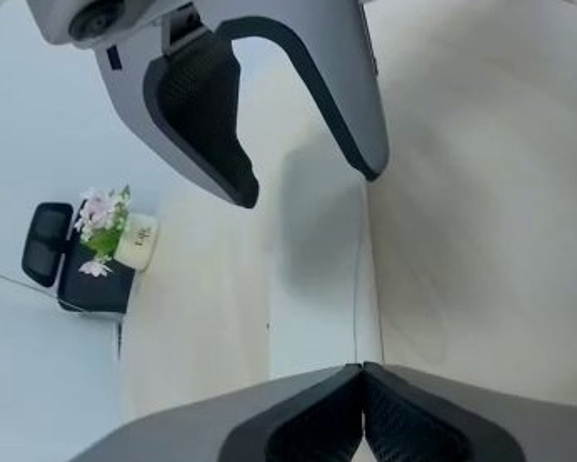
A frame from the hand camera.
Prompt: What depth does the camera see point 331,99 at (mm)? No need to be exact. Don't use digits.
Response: eighty-eight millimetres

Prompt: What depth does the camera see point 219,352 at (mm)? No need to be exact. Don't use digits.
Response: two hundred twenty-three millimetres

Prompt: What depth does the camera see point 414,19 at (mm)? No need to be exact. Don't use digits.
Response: one hundred eighty-three millimetres

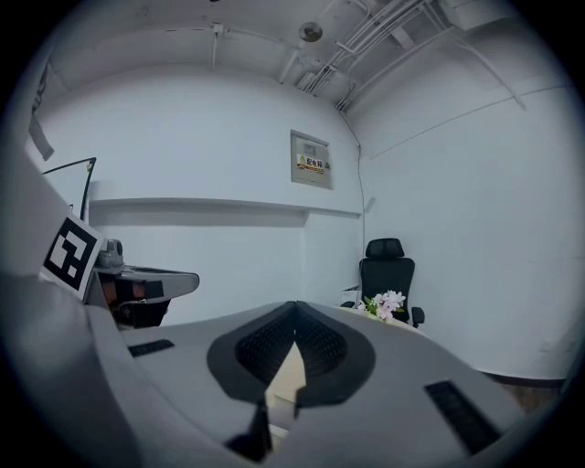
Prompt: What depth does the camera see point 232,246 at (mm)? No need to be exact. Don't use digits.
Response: nine hundred fifty-nine millimetres

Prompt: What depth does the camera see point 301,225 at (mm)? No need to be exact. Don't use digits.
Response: one thousand two hundred forty-six millimetres

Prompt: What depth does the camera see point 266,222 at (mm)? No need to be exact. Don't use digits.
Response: one thousand ninety-nine millimetres

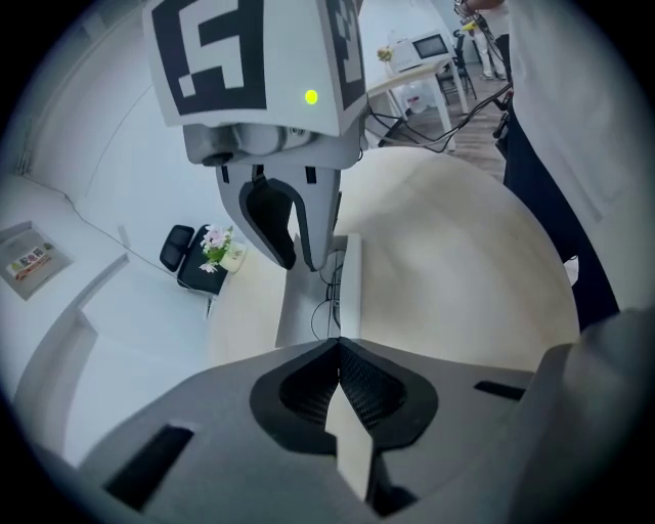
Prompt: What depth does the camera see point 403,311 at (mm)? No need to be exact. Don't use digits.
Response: one hundred forty-four millimetres

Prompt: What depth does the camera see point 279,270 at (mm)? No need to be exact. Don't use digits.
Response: three hundred forty-six millimetres

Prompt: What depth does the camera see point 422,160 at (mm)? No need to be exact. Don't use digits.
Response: two hundred twenty millimetres

